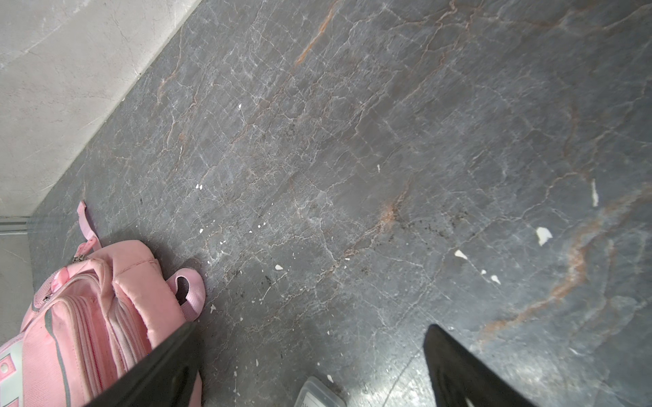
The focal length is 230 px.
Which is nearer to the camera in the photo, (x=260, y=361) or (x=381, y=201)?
(x=381, y=201)

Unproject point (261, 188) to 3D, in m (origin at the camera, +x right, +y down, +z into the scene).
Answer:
(-0.056, -0.015, 0.250)

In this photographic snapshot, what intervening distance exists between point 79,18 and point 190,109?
0.595 feet

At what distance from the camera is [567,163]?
14.3cm

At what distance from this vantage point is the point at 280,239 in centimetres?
23.7

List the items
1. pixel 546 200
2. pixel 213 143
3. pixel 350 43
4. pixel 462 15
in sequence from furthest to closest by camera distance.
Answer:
pixel 213 143 → pixel 350 43 → pixel 462 15 → pixel 546 200

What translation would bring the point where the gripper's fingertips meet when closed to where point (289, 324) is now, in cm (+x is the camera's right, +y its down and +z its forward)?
(-2.3, 6.4, 13.6)

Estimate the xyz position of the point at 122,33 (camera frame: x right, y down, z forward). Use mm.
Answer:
(-277, -232, 332)

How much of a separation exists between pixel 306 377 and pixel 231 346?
0.098 m

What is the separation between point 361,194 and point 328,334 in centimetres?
12.4

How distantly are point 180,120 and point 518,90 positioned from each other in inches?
14.17

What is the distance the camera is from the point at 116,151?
1.280 feet

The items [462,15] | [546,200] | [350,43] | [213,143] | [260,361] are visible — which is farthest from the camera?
[213,143]

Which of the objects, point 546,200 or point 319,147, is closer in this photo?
point 546,200

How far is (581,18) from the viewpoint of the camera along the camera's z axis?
0.464 ft

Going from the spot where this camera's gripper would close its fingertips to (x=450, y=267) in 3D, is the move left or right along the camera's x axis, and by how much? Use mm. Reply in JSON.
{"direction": "right", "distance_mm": 103}

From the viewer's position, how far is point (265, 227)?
0.246 m

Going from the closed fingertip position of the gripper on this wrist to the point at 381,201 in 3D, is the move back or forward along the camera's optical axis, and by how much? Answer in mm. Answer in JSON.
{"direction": "forward", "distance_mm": 98}

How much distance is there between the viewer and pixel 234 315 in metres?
0.263

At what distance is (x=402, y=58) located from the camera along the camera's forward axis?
0.616ft

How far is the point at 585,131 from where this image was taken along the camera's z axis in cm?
14.0

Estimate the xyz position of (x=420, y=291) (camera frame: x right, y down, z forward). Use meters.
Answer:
(0.084, 0.065, 0.178)

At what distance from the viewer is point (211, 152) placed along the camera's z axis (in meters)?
0.286

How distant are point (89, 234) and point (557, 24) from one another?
2.121 feet

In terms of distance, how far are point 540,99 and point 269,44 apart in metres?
0.242

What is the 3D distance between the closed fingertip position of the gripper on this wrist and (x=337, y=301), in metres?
0.121

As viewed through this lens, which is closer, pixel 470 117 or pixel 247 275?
pixel 470 117
